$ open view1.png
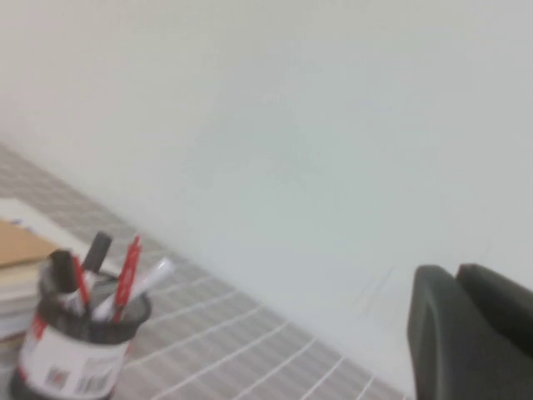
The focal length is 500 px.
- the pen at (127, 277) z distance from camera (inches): 16.0
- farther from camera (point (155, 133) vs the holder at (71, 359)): point (155, 133)
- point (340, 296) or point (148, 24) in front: point (340, 296)
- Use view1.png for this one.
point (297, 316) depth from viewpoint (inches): 28.3
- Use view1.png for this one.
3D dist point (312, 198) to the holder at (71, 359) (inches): 15.6
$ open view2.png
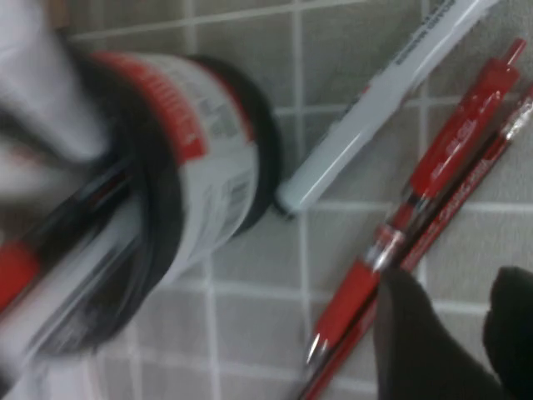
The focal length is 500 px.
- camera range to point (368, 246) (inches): 8.2
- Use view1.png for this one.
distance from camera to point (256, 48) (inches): 28.3
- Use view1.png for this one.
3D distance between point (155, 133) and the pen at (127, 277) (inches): 17.2
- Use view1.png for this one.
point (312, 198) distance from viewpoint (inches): 27.5
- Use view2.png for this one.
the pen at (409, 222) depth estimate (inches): 7.8
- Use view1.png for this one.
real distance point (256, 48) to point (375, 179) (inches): 10.0
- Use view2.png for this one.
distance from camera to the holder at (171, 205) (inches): 6.0
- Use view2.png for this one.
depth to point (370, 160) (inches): 8.1
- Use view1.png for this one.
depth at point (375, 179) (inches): 25.9
